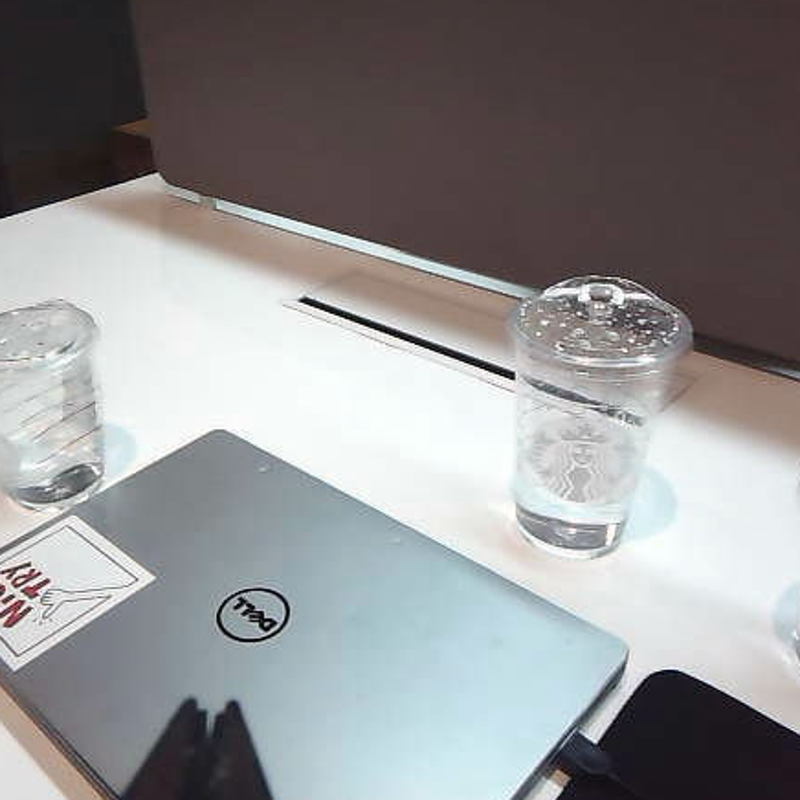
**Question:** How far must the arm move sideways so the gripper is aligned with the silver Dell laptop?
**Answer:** Right by 0.9 centimeters.

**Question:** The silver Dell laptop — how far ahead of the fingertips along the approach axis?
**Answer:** ~25.2 centimeters.

